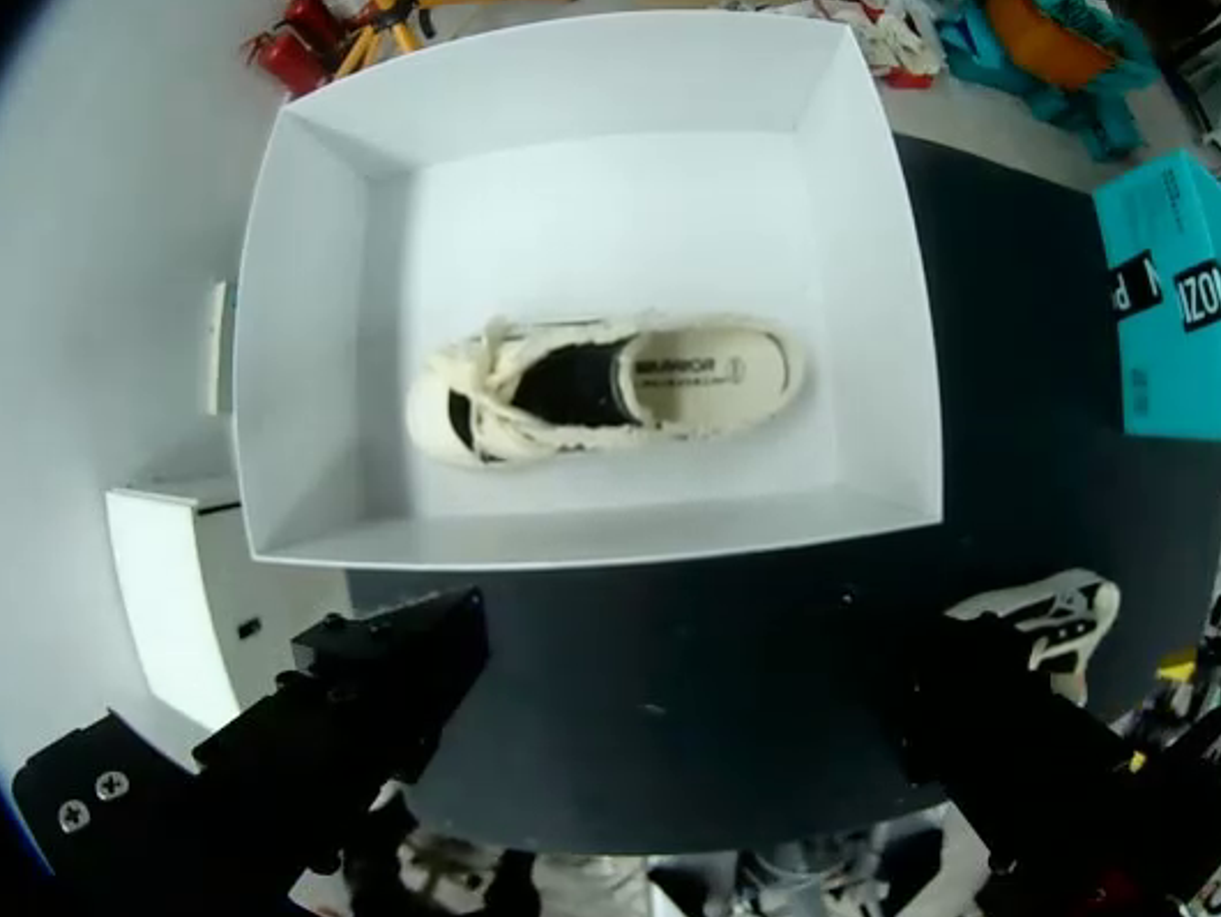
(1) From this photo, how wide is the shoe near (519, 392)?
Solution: It measures about 68mm.
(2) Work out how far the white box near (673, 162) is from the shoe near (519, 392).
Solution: 215mm or so.
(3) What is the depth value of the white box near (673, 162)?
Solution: The depth is 339mm.
